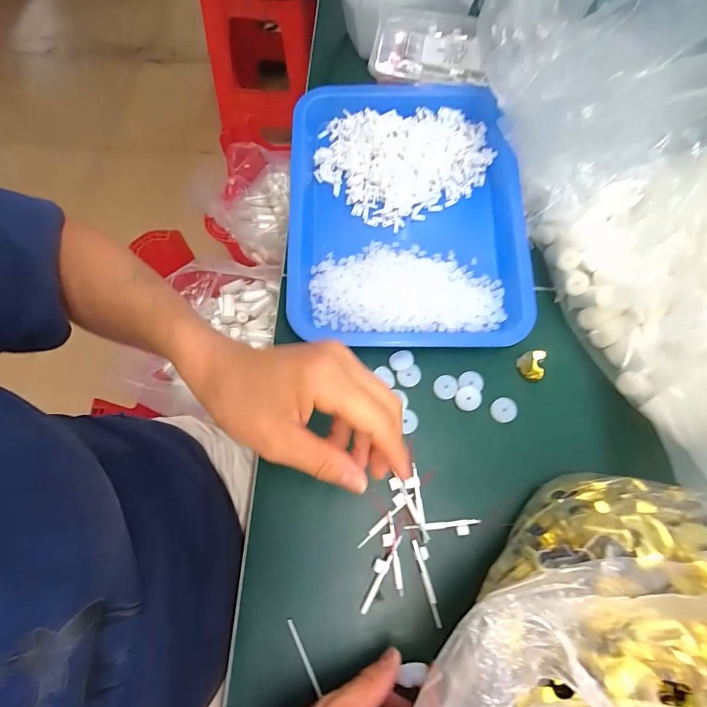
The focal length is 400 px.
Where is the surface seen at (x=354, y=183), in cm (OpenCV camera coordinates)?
(0.2, -17.4, 41.0)

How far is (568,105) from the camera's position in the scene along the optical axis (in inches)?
12.17

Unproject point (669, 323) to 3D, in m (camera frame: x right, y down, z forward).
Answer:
(0.262, -0.025, 0.331)

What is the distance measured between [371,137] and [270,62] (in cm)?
141.9

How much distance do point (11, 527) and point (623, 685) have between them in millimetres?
300

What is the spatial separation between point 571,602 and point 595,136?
0.339 meters

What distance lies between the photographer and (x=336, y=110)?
0.429 m

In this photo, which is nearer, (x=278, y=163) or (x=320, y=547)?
(x=320, y=547)

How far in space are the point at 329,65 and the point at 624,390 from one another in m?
0.583

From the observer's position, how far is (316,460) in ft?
0.715

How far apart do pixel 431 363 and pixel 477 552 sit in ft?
0.510

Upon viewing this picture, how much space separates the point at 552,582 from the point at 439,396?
17.0 cm

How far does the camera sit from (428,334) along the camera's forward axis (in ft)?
1.189

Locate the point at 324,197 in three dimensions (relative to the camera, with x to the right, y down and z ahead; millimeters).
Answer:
(-30, -164, 420)

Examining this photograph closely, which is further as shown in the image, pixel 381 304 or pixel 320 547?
pixel 381 304

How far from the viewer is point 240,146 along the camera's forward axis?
897 millimetres

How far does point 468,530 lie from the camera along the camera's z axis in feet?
1.035

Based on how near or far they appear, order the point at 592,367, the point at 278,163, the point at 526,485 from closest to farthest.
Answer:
the point at 526,485
the point at 592,367
the point at 278,163

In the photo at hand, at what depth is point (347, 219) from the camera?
41.0 centimetres

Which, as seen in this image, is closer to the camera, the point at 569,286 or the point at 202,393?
the point at 202,393

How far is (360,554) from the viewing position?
307mm

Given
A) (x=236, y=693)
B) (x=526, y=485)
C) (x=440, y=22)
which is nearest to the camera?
(x=236, y=693)

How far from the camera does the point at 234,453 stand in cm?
48.8
